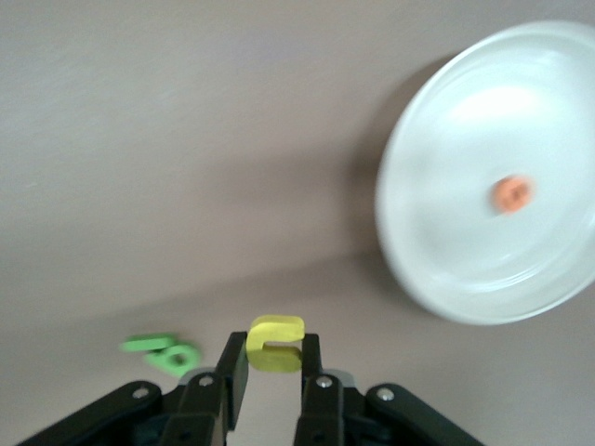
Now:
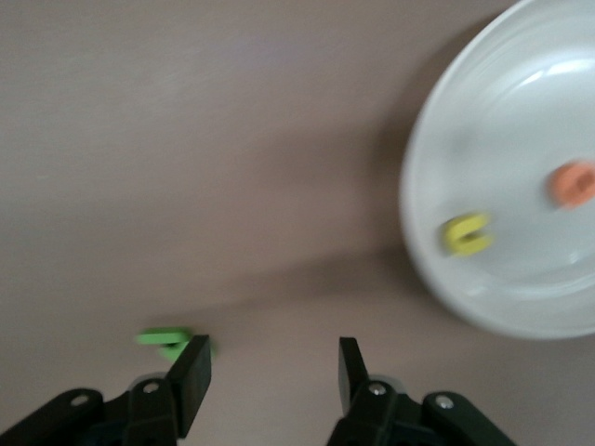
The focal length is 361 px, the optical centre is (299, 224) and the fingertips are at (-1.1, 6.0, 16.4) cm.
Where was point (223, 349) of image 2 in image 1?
[207, 353]
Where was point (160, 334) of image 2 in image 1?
[147, 340]
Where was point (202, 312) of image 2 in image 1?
[188, 317]
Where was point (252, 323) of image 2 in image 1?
[236, 326]
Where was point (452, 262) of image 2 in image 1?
[418, 262]
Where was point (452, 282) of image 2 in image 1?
[419, 278]
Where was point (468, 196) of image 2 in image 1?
[428, 205]
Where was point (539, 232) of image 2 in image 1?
[485, 235]
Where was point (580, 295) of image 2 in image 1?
[518, 287]
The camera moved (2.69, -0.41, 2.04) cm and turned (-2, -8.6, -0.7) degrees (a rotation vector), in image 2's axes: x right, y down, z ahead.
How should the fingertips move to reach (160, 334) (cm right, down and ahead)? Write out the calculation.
Match in image 1: (147, 340)
Lens distortion: small
Corrected for the turn = (147, 340) rotated by (2, 8.6, 0.7) degrees = (207, 319)
Shift in x = 207 − 160 = 47 px
Pixels from centre = 207 − 299 = -92 px
Depth = (focal length × move right − pixels from centre × move ahead) ÷ shift = (361 × 2.69 − (-92) × 2.04) ÷ 47 = (971.09 − (-187.68)) ÷ 47 = 1158.77 ÷ 47 = 24.7 cm
Right of the camera = (x − centre x) × depth ÷ focal length = (160 − 299) × 24.7 ÷ 361 = -9.5 cm
Down from the camera = (y − centre y) × depth ÷ focal length = (334 − 224) × 24.7 ÷ 361 = 7.5 cm
Offset = (right, down, depth) − fingertips = (-9.5, 7.5, 24.7) − (-1.1, 6.0, 16.4) = (-8.4, 1.5, 8.3) cm
Between the fingers? no
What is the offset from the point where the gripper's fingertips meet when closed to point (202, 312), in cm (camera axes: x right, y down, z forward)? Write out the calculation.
Match in image 1: (188, 317)
Lens distortion: small
Corrected for the turn = (188, 317) rotated by (2, 8.6, 0.7) degrees = (245, 300)
Shift in x = 245 − 202 = 43 px
Pixels from centre = 245 − 299 = -54 px
Depth = (focal length × move right − pixels from centre × move ahead) ÷ shift = (361 × 2.69 − (-54) × 2.04) ÷ 43 = (971.09 − (-110.16)) ÷ 43 = 1081.25 ÷ 43 = 25.1 cm
Right of the camera = (x − centre x) × depth ÷ focal length = (202 − 299) × 25.1 ÷ 361 = -6.7 cm
Down from the camera = (y − centre y) × depth ÷ focal length = (312 − 224) × 25.1 ÷ 361 = 6.1 cm
Offset = (right, down, depth) − fingertips = (-6.7, 6.1, 25.1) − (-1.1, 6.0, 16.4) = (-5.6, 0.1, 8.7) cm
Between the fingers? no
